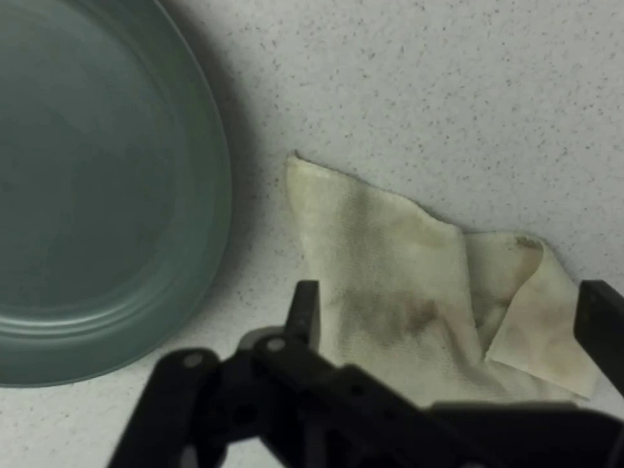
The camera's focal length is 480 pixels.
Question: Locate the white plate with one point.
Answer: There isn't a white plate in this view.

Question: is there a plate here
Answer: yes

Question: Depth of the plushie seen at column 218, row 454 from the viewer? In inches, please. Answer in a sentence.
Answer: I'd need a view that shows the plushie, and this one doesn't.

